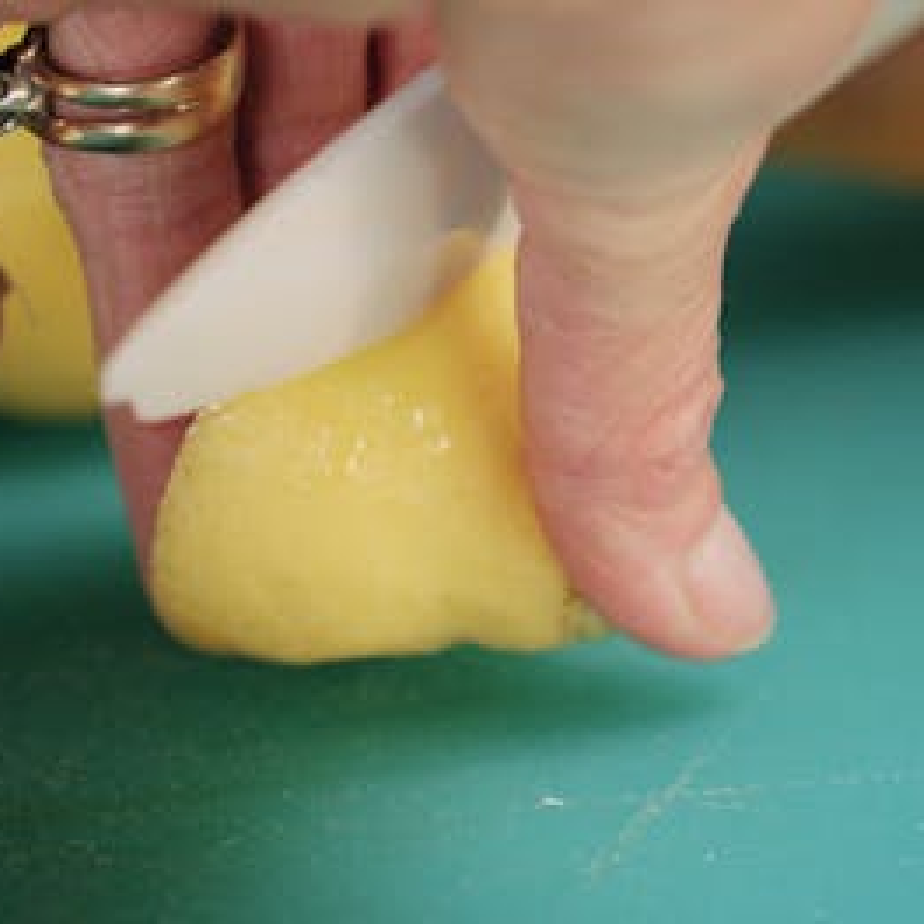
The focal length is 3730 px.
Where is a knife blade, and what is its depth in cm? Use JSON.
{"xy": [320, 260], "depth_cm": 33.9}
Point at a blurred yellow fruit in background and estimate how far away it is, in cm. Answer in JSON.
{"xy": [15, 246], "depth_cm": 39.1}
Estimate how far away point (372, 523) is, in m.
0.352
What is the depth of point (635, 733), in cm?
35.4
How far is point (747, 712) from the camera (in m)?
0.358
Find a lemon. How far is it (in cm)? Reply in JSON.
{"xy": [369, 505], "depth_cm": 35.2}
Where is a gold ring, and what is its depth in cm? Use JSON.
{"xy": [117, 99], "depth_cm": 34.1}
